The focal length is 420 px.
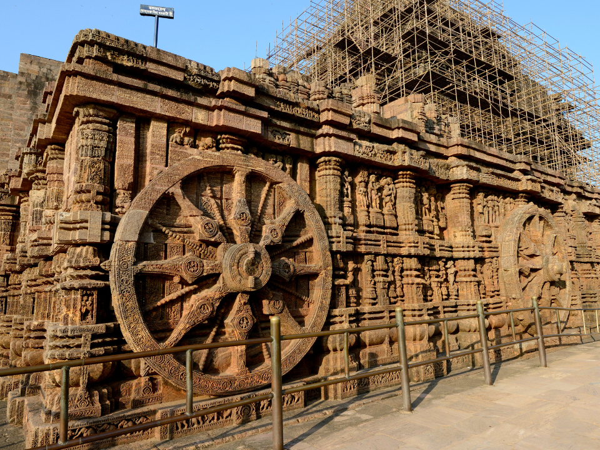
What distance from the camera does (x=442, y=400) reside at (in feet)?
17.1

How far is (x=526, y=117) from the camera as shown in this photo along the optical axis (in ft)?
63.9

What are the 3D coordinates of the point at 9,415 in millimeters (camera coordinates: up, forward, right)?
(-2247, 5241, -3398)

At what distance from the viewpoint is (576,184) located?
12424mm

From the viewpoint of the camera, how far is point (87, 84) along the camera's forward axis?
456 centimetres

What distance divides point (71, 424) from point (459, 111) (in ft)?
65.6

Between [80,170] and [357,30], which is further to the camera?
[357,30]

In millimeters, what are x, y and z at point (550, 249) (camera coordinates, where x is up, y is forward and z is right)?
(-584, 9842, 6084)

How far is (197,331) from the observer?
192 inches

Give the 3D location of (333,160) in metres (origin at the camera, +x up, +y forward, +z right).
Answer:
(1.00, 6.54, 0.53)

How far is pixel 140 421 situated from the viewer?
162 inches

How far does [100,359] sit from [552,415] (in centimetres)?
449

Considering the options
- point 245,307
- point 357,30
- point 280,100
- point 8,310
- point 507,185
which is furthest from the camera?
point 357,30

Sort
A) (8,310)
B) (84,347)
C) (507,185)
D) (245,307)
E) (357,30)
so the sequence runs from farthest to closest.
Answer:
(357,30) → (507,185) → (8,310) → (245,307) → (84,347)

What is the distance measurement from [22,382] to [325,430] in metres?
4.17

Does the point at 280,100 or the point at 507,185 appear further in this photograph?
the point at 507,185

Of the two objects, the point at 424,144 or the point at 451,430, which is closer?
the point at 451,430

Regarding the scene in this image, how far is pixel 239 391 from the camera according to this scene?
184 inches

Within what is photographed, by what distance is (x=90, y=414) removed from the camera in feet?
13.0

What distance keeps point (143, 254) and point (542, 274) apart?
28.4 ft

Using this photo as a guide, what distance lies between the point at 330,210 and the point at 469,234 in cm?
349

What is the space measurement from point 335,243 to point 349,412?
2.33m

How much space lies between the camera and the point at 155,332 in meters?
4.53
